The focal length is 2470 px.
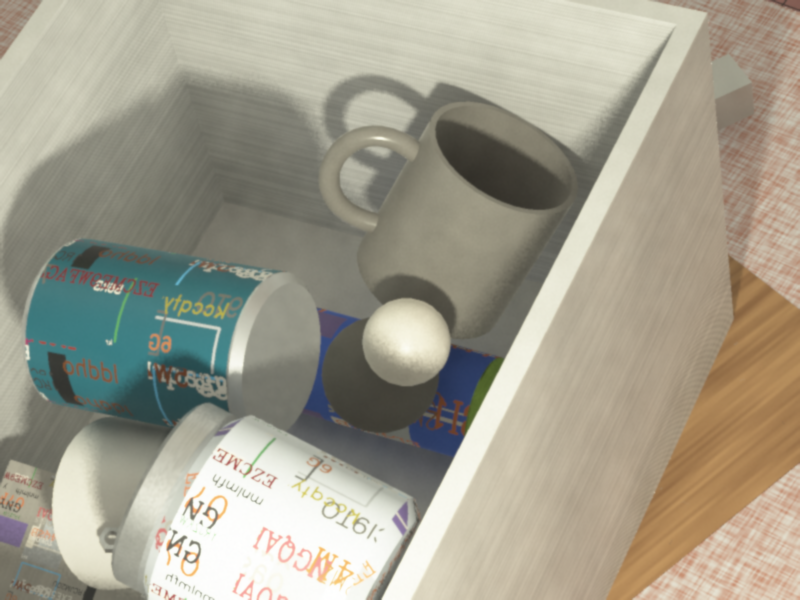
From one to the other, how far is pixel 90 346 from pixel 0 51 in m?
0.46

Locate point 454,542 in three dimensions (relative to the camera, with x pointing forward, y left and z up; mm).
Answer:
(948, -21, -93)

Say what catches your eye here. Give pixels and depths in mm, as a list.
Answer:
- mug (452,220): 1128 mm
- ball (406,342): 1104 mm

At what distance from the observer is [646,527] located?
1182mm

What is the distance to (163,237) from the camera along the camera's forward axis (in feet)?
4.25

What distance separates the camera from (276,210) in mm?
1335

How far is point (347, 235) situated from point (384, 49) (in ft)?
0.54

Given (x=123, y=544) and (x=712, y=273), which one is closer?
(x=123, y=544)

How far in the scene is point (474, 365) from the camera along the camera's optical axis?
1189mm

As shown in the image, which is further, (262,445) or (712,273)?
(712,273)

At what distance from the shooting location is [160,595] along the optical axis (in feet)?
3.11

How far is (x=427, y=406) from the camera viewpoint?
1.16 metres

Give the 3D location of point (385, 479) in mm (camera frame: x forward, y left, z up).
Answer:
(1220, 7, -89)

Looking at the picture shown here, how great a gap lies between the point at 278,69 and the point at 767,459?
30.8 cm

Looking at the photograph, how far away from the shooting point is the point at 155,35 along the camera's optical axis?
123.7 cm

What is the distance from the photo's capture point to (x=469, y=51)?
45.53 inches

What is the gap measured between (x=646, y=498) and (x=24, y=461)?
1.004ft

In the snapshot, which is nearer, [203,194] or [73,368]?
[73,368]
